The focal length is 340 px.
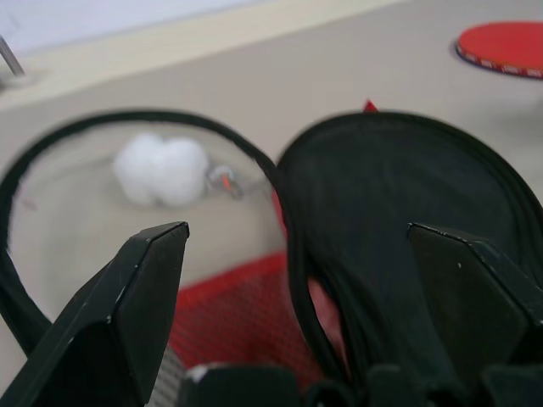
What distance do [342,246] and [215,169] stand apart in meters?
0.102

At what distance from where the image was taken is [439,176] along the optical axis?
0.779 feet

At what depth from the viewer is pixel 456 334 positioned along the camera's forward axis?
0.251ft

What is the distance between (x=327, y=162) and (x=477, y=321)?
0.630 feet

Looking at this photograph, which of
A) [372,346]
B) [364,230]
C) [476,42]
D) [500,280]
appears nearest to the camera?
[500,280]

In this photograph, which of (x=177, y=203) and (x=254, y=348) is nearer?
(x=254, y=348)

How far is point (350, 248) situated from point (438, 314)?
0.365 ft

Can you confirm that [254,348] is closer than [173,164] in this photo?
Yes

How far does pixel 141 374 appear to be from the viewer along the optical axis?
66 mm

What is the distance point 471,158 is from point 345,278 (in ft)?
0.491

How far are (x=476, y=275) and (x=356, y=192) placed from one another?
16.2 centimetres

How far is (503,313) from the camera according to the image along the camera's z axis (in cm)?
6.3

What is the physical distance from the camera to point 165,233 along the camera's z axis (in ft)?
0.281

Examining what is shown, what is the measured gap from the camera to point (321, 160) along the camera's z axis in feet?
0.837

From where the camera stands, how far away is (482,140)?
275mm

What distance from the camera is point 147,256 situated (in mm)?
72

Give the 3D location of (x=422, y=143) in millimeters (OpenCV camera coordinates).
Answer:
(119, -49, 263)

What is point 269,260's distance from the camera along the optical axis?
190mm

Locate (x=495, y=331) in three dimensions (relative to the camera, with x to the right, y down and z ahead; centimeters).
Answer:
(4.4, 2.5, 6.5)

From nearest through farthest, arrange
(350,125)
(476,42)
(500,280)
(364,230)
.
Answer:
(500,280), (364,230), (350,125), (476,42)

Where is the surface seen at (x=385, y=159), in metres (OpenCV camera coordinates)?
(0.086, -0.034, 0.253)

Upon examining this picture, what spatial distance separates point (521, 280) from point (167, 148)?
19.8cm

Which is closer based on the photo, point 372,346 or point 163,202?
point 372,346
